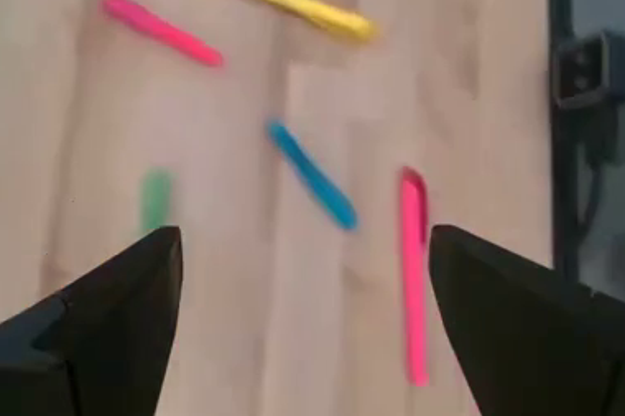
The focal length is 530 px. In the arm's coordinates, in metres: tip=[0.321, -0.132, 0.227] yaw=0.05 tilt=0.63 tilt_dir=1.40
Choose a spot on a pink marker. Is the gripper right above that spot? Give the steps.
Pink marker: pixel (124, 9)
Spot straight below the gripper: (220, 286)
Offset right in the image ~ -0.069 m
Offset up in the image ~ 0.178 m
Image right, in the arm's axes = (cos(yaw), sin(yaw)) = (cos(0.05), sin(0.05)) = (0.999, 0.050)
Image up, in the arm's axes = (-sin(yaw), cos(yaw)) = (-0.050, 0.999)
Move = offset right * image right + offset up * image up = -0.069 * (0.999, 0.050) + 0.178 * (-0.050, 0.999) = (-0.078, 0.174) m
New position = tip + move = (0.321, -0.132) + (-0.078, 0.174) = (0.243, 0.042) m
Distance to move = sqrt((-0.078)**2 + 0.174**2) = 0.191 m
Lined up (within 0.02 m)? 0.191 >= 0.02, so no
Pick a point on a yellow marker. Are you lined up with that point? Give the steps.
Yellow marker: pixel (329, 17)
Spot straight below the gripper: (220, 286)
Offset right in the image ~ 0.069 m
Offset up in the image ~ 0.180 m
Image right, in the arm's axes = (cos(yaw), sin(yaw)) = (cos(0.05), sin(0.05)) = (0.999, 0.050)
Image up, in the arm's axes = (-sin(yaw), cos(yaw)) = (-0.050, 0.999)
Move = offset right * image right + offset up * image up = 0.069 * (0.999, 0.050) + 0.180 * (-0.050, 0.999) = (0.060, 0.183) m
New position = tip + move = (0.321, -0.132) + (0.060, 0.183) = (0.381, 0.051) m
Distance to move = sqrt(0.060**2 + 0.183**2) = 0.193 m
Lined up (within 0.02 m)? 0.193 >= 0.02, so no
